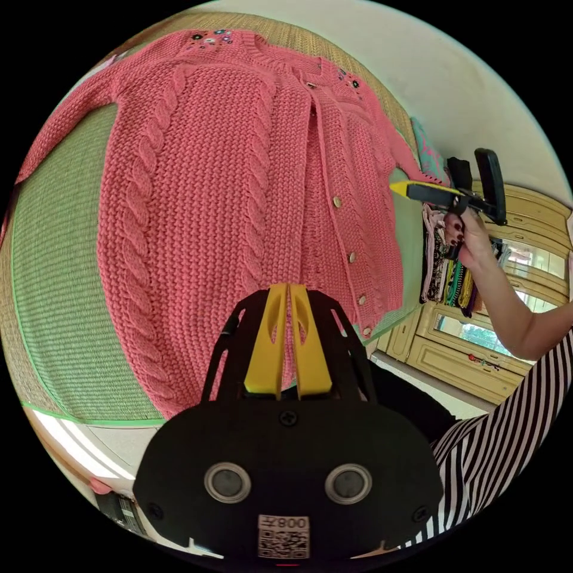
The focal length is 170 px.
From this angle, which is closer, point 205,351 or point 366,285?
point 205,351

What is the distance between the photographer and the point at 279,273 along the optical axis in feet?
0.503

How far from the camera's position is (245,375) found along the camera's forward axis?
6.5cm

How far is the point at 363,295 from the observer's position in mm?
227

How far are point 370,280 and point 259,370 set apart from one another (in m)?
0.221

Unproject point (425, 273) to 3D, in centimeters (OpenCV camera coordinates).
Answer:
(48.1, -6.5, 47.0)

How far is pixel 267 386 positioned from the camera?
0.062 meters

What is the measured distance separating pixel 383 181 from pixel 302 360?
28.6cm

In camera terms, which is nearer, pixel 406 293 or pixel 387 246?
pixel 387 246

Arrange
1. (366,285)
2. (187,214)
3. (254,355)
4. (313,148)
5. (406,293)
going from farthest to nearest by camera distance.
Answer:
(406,293) > (366,285) > (313,148) > (187,214) > (254,355)

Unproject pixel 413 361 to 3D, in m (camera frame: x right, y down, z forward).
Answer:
(1.030, 0.573, 1.089)

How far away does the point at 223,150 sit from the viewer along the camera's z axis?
0.316 feet

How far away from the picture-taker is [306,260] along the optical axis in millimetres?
172

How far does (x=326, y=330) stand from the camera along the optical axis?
8.5 cm

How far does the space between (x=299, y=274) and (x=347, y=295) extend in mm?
87

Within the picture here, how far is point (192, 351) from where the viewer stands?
124mm

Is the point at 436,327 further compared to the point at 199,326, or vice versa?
the point at 436,327

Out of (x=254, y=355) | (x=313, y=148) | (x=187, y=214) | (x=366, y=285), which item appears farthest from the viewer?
(x=366, y=285)

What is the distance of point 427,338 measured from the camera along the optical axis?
3.302 ft

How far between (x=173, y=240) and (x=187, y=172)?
52 mm

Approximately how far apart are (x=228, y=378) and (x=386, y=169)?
32.8 centimetres

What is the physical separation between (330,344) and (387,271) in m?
0.236

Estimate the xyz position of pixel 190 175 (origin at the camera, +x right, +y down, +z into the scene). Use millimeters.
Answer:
(-71, -83, 92)
